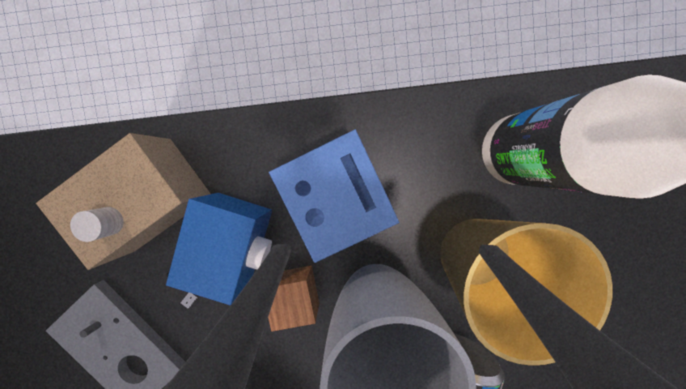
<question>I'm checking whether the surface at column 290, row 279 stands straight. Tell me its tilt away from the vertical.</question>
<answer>0°</answer>
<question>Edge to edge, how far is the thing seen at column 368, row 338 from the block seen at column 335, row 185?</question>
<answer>1in</answer>
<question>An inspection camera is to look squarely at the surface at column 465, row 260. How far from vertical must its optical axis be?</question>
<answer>82°</answer>
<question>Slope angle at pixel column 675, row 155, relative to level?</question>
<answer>62°</answer>
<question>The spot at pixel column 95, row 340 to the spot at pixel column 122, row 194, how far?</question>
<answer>6in</answer>
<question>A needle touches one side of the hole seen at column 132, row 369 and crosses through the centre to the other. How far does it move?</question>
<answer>1in</answer>
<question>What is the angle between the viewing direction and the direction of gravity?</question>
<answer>6°</answer>
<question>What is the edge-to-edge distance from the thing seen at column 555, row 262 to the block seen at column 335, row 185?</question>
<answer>2in</answer>
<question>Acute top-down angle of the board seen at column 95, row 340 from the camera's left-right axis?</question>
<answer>48°</answer>
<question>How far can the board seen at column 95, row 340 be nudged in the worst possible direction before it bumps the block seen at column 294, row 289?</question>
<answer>4in</answer>
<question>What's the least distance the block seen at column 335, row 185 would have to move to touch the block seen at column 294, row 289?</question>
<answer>1in</answer>
